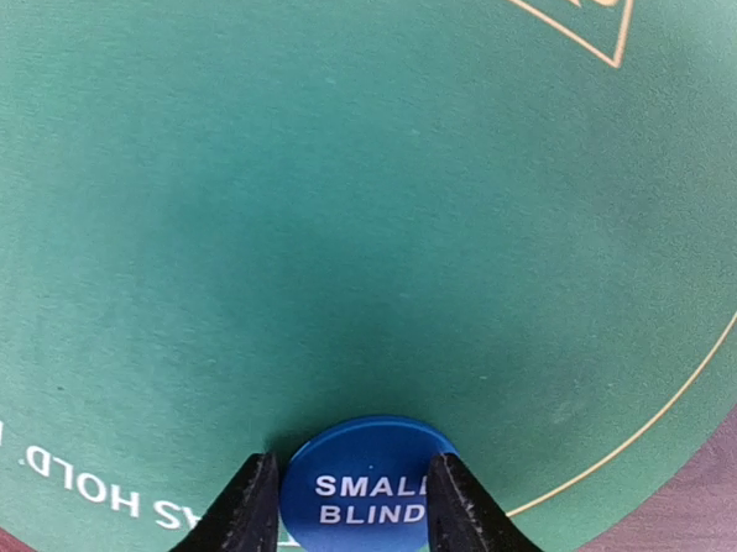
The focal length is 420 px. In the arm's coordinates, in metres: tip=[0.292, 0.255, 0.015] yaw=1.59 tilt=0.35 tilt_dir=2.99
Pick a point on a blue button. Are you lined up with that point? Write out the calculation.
Blue button: pixel (354, 489)
Going straight down, the gripper lands at: (354, 477)
Offset right in the picture ≈ 0.000 m
Offset up in the picture ≈ -0.003 m
Picture right, in the arm's axes = (cos(yaw), sin(yaw)) = (cos(1.59), sin(1.59)) = (-0.019, 1.000)
Picture up, in the arm's axes = (-sin(yaw), cos(yaw)) = (-1.000, -0.019)
Move = offset right × picture right + offset up × picture up = 0.000 × (-0.019, 1.000) + (-0.003) × (-1.000, -0.019) = (0.003, 0.000) m
Goal = tip + move = (0.292, 0.255) + (0.003, 0.000) = (0.295, 0.255) m
Length of the move = √(0.003² + 0.000²) = 0.003 m
Lined up (within 0.02 m)? 0.003 < 0.02, so yes
